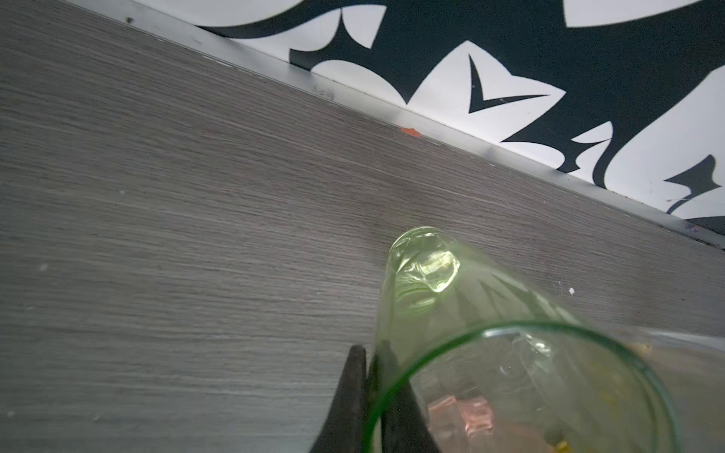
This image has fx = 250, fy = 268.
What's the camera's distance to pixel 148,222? approx. 0.168 m
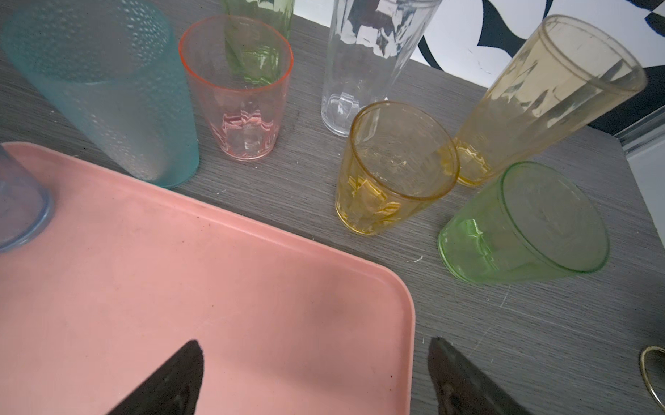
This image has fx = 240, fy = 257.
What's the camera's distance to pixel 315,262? approx. 0.216 m
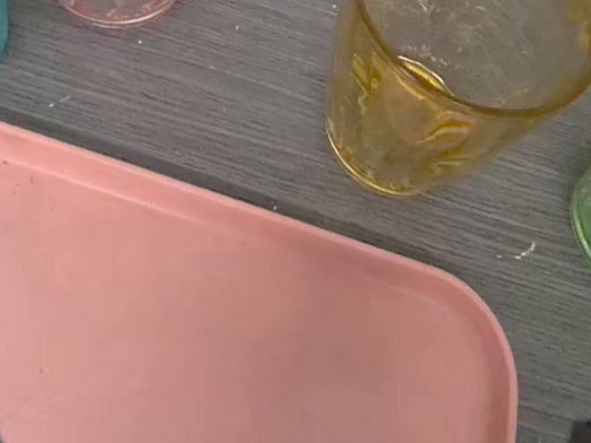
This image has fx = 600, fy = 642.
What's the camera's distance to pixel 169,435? approx. 0.214 m
